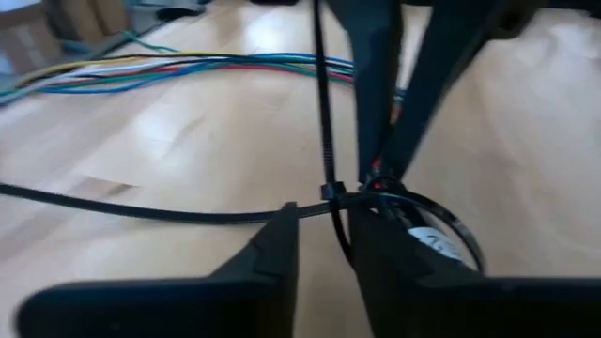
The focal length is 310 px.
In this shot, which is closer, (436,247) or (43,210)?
(436,247)

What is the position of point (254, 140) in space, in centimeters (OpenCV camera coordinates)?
(-2.6, -1.6, 17.9)

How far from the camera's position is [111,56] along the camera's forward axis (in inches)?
11.23

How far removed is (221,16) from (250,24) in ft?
0.193

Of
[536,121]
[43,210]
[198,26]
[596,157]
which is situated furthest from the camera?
[198,26]

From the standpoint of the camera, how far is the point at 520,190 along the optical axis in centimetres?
14.6

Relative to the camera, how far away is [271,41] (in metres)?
0.316

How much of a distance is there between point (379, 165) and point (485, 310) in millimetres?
68

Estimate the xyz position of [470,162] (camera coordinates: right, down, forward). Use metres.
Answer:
(0.093, -0.003, 0.162)

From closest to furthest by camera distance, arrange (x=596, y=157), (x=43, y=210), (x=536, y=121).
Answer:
(x=43, y=210), (x=596, y=157), (x=536, y=121)

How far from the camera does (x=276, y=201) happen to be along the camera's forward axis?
14.2 cm

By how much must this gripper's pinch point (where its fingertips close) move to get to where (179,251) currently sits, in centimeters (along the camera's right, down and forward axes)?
(-5.8, 1.5, 1.2)

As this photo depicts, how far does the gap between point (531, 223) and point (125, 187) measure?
187mm

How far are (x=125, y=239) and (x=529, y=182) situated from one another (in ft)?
0.621

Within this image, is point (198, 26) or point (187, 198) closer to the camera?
point (187, 198)

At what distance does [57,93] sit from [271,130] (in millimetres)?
171

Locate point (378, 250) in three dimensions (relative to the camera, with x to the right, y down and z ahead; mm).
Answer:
(21, 21, 78)

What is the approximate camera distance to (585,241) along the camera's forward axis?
12.2 cm

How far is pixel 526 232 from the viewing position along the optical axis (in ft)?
0.415

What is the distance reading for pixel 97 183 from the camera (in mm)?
151

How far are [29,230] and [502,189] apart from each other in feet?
0.708

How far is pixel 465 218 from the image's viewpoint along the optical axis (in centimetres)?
13.3

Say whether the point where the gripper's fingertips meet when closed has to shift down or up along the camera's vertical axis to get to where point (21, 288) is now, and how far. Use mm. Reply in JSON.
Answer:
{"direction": "down", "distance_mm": 25}

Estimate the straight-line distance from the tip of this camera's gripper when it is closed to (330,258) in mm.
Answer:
19

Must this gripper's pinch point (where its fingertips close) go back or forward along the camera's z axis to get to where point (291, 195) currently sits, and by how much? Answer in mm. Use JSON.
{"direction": "forward", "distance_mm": 35}

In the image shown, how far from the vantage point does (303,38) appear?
0.320m

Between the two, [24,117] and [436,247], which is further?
[24,117]
